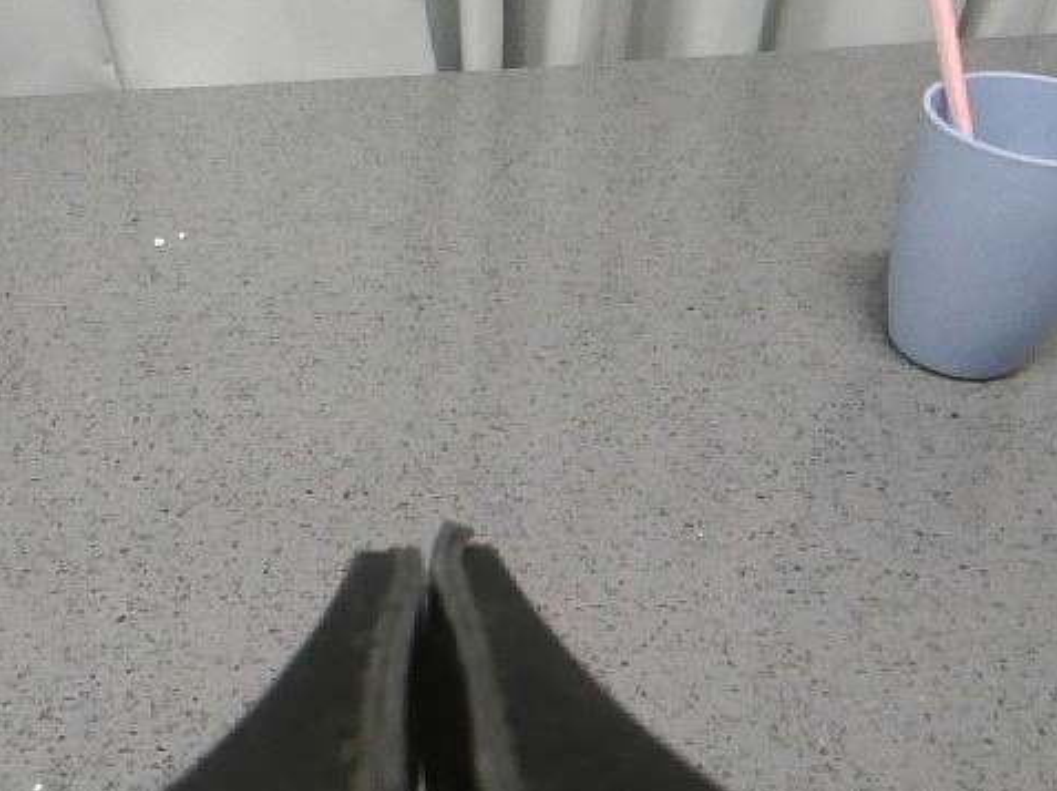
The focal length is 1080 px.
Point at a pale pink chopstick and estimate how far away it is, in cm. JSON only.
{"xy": [949, 83], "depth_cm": 42.2}
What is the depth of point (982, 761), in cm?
31.4
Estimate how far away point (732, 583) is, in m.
0.365
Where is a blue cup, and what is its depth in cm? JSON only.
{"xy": [1009, 207], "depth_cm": 39.0}
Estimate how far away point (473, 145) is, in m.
0.616
